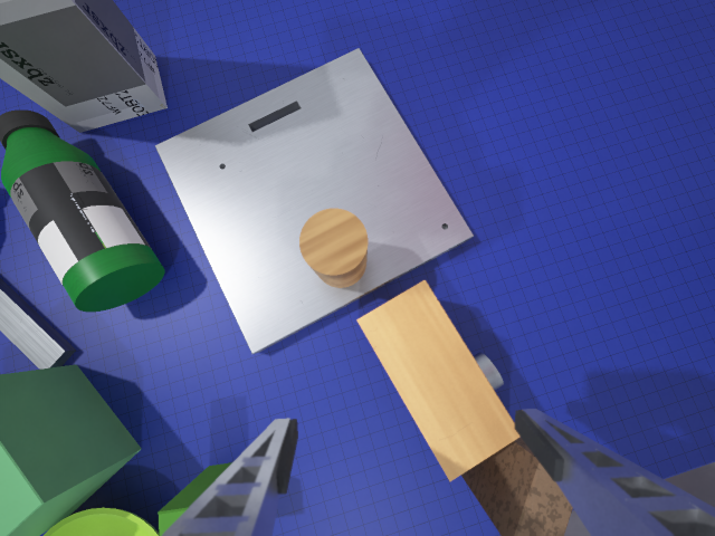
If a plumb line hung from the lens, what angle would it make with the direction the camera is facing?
10°.
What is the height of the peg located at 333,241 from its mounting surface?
56 mm.
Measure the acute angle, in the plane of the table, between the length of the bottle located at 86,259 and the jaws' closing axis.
55°.
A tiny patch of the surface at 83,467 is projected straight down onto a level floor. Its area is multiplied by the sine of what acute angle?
0°.
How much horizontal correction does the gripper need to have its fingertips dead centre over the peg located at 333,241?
80 mm.
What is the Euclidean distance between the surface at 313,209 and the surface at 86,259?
131 mm.
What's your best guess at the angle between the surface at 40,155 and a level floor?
26°.
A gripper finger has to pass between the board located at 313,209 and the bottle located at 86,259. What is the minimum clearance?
26 mm.
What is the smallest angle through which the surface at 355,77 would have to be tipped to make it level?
0°.
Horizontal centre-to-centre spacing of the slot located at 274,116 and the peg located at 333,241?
114 mm.
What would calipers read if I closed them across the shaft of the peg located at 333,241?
34 mm.
